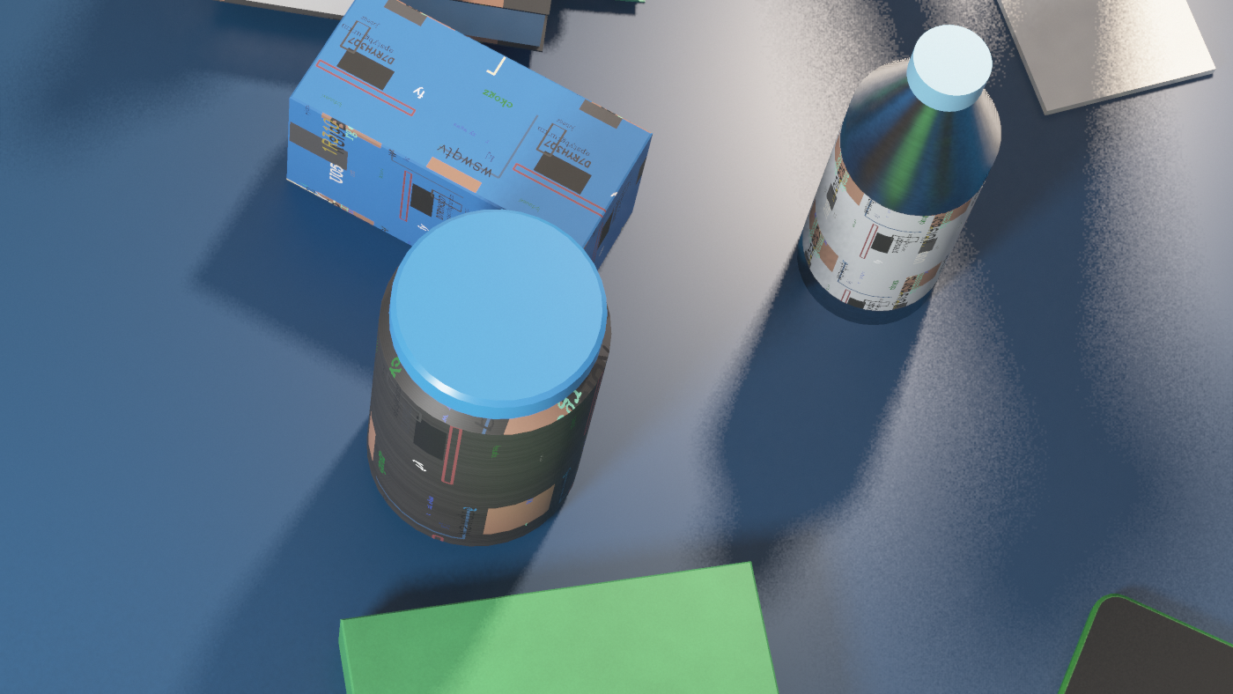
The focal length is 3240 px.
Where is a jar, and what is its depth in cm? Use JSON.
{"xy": [486, 376], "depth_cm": 117.5}
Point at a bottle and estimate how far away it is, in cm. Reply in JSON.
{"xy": [901, 180], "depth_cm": 124.7}
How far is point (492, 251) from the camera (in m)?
1.195
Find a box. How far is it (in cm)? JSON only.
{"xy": [454, 134], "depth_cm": 129.3}
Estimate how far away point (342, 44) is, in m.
1.303
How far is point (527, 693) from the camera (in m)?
1.251
